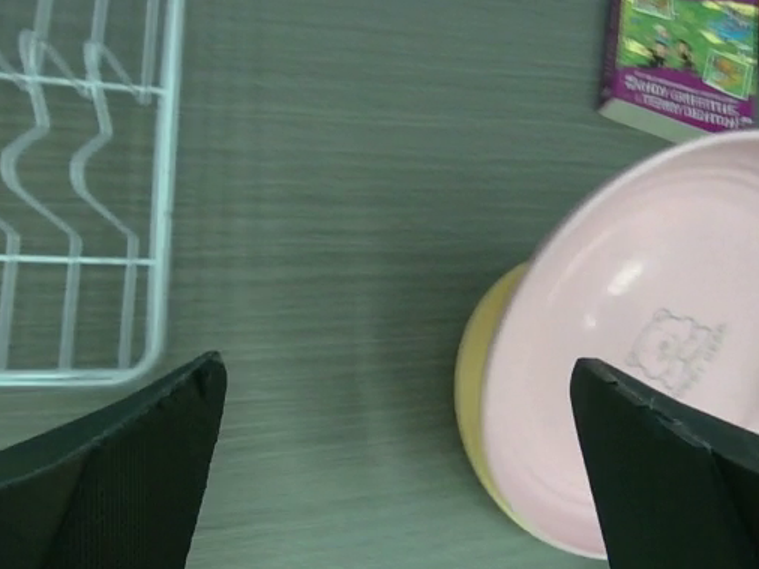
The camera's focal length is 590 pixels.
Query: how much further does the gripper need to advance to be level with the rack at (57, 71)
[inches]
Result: 10.2 in
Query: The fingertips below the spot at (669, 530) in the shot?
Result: no
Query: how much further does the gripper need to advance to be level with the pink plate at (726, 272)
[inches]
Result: 3.7 in
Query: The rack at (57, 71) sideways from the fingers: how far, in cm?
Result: left by 21.7 cm
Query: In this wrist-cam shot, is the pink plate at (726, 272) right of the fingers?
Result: yes
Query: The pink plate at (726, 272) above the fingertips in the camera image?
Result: yes
